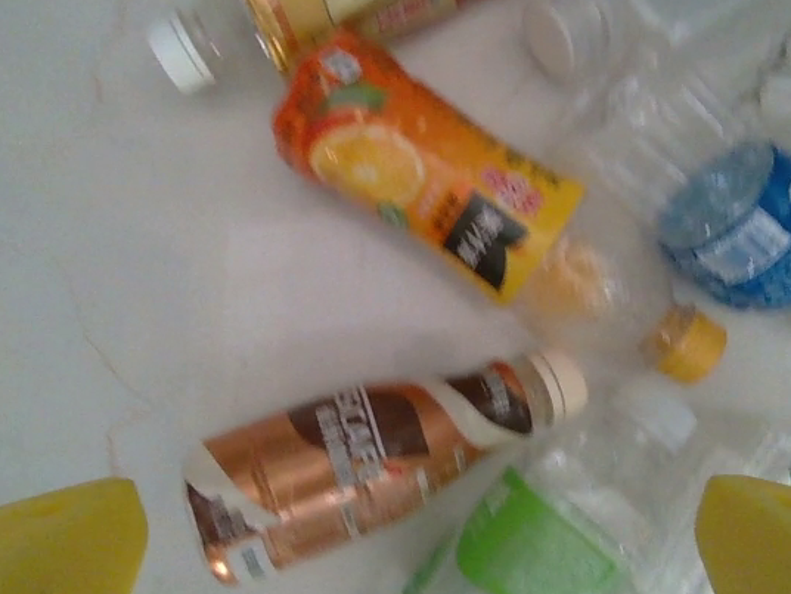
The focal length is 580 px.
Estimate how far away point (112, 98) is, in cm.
29.3
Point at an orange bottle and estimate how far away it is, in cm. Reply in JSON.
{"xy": [425, 181], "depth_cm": 22.6}
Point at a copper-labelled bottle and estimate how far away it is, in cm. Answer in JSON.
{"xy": [359, 466], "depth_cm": 21.5}
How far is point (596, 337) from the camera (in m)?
0.242
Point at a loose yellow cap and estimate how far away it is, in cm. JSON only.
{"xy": [691, 343], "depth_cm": 23.1}
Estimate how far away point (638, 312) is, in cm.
23.7
